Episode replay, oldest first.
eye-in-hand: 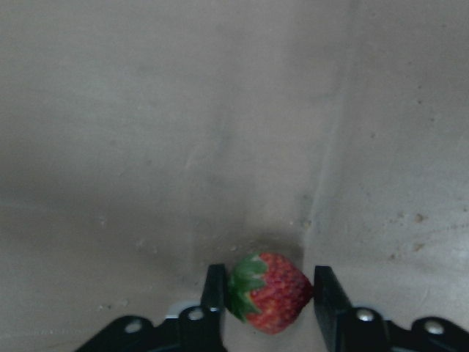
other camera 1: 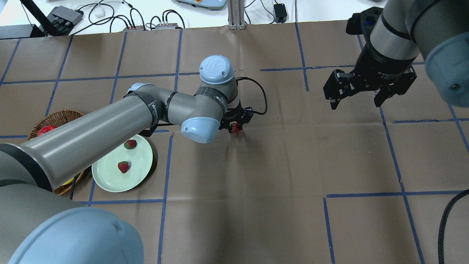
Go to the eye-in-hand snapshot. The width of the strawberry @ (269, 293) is 3cm.
